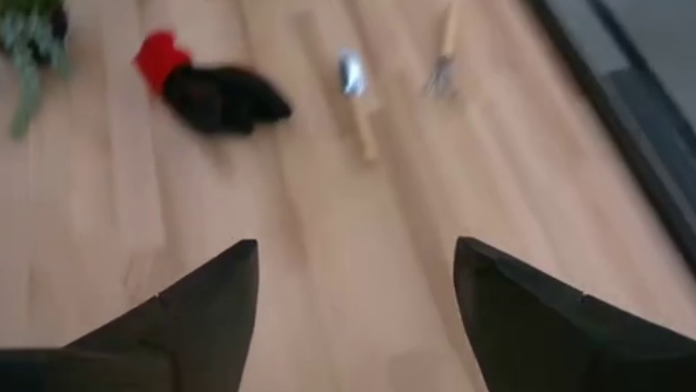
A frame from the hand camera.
What's the depth to the rake at (444, 57)? It's 0.567 m away.
Does the wooden-handled trowel at (355, 95) sit beyond the 0.7 m mark from the camera? (yes/no) No.
Which of point (335, 212) and point (670, 85) is the camera farther from? Point (670, 85) is the farther one.
If you stretched a string from point (656, 85) straight to the wooden-handled trowel at (355, 95), how long would it be? Best guess: 1.653 m.
